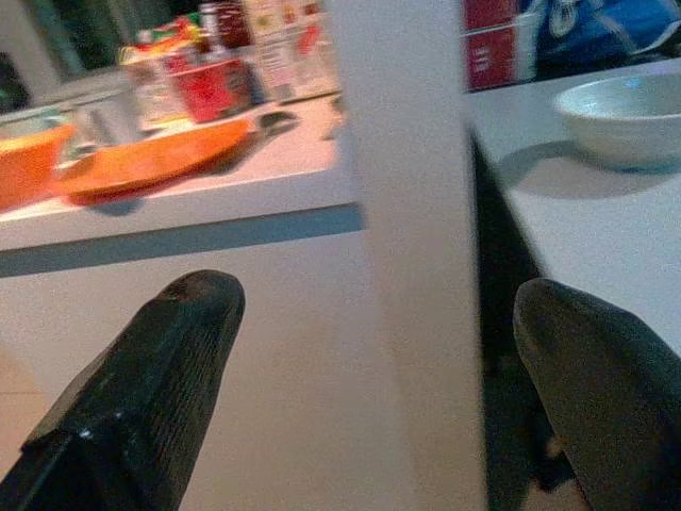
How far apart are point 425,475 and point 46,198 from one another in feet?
1.90

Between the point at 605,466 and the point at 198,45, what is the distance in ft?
2.79

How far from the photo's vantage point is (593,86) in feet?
1.51

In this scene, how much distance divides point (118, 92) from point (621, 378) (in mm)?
755

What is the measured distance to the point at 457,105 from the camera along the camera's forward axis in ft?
1.02

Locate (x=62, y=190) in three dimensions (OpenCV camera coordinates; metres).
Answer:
(-0.307, -0.073, 0.465)

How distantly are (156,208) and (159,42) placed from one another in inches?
22.00

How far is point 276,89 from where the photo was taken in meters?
0.67

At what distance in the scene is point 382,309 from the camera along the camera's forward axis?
1.434 ft

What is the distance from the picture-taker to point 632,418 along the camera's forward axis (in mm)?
64

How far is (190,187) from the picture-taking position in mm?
397

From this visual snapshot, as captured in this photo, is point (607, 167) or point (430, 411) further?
point (430, 411)

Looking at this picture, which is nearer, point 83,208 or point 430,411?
point 83,208

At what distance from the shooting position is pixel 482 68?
0.81 metres

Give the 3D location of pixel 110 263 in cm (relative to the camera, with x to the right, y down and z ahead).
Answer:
(-25.5, 0.7, 46.7)

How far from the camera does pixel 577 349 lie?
78 millimetres

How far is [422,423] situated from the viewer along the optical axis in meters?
0.53

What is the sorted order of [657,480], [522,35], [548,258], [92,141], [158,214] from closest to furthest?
[657,480] → [548,258] → [158,214] → [92,141] → [522,35]

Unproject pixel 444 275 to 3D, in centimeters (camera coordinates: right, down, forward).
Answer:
(9.2, 1.7, 39.9)

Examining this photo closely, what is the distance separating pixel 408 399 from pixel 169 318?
47.4 centimetres

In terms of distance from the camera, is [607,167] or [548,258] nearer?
[548,258]

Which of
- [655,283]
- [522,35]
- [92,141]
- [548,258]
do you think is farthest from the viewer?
[522,35]
